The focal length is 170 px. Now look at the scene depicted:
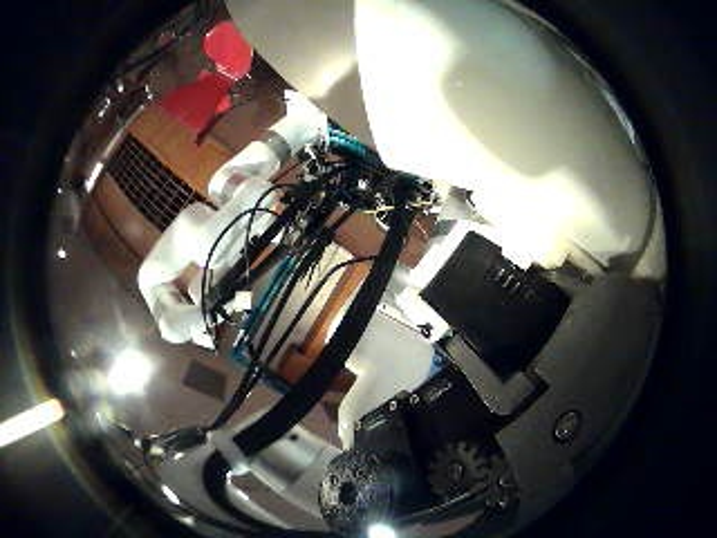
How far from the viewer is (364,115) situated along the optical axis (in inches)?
9.28

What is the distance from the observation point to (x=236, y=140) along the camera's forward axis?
169.5 cm

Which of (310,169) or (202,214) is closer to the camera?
(202,214)

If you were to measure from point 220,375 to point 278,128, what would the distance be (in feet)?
10.570

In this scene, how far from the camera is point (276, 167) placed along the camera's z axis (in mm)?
345

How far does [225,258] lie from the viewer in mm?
265

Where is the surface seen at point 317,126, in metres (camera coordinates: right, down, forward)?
(-0.101, -0.363, 0.363)

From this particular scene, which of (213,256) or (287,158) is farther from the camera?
(287,158)

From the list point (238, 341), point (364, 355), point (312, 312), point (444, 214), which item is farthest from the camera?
point (312, 312)

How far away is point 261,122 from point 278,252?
190.7cm

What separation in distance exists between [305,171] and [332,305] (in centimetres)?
271.9

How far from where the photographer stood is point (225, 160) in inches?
81.05

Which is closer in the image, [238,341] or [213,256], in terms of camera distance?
[213,256]

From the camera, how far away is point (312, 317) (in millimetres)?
3197

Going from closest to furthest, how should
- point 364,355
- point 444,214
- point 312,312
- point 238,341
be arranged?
point 364,355, point 444,214, point 238,341, point 312,312

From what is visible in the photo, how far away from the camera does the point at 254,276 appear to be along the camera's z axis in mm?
322

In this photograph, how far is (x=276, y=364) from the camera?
2.957 metres

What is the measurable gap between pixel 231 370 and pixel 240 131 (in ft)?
11.826

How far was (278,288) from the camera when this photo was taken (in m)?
0.620

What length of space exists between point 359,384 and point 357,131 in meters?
0.435

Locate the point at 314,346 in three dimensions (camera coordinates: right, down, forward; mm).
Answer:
(-745, 1499, 2902)

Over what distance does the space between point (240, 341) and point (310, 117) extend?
2.525ft

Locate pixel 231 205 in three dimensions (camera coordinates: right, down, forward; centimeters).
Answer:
(-21.0, -10.1, 24.0)
